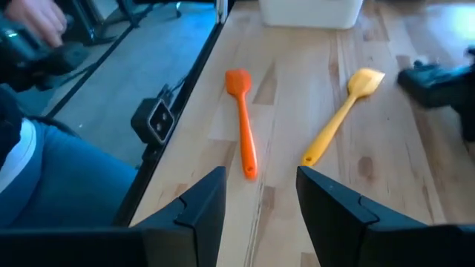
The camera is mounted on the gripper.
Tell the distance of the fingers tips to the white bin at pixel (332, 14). 42.6 centimeters.
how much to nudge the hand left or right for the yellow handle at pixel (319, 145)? Right: 8.2 centimeters.
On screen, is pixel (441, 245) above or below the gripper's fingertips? Below.
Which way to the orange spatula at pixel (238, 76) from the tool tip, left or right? Left.
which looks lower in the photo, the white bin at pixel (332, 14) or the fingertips The fingertips.
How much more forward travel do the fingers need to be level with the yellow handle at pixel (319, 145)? 16.6 centimeters.
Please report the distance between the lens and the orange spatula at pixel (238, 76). 38.5 centimeters.
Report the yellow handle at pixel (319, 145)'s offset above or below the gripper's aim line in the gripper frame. Down: 5.8 centimeters.
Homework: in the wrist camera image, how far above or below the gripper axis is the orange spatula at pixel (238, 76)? Up: 0.6 centimeters.
